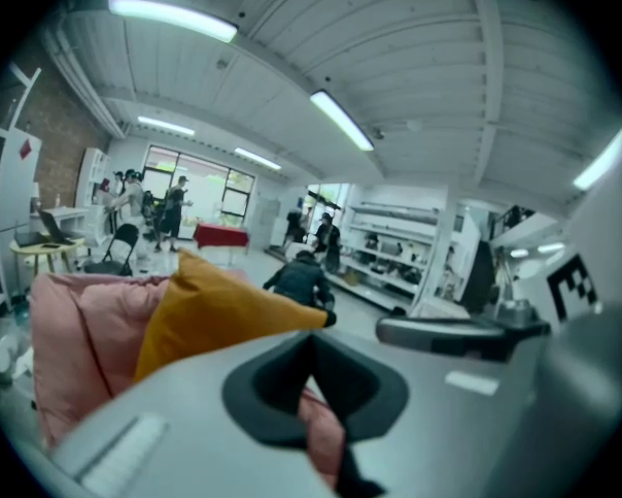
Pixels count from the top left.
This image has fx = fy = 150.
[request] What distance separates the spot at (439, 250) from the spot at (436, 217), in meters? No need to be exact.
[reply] 0.6 metres
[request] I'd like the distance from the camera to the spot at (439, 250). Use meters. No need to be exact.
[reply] 2.4 metres
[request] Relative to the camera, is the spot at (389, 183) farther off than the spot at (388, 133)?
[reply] Yes
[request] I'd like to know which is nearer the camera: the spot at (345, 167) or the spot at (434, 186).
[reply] The spot at (434, 186)
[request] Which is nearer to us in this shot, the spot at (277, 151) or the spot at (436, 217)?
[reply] The spot at (436, 217)
